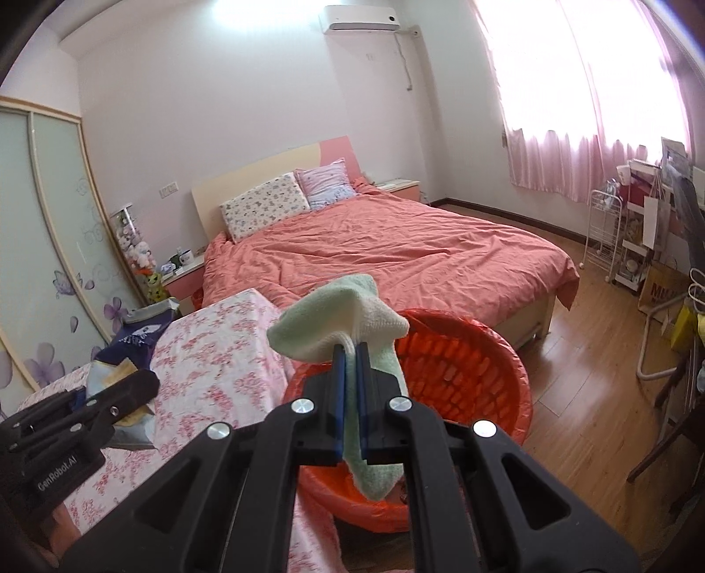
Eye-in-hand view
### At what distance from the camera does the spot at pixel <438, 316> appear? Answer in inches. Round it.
That's 14 inches.

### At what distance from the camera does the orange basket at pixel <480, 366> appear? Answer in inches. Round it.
That's 13 inches.

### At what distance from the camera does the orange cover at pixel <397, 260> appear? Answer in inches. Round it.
That's 43 inches.

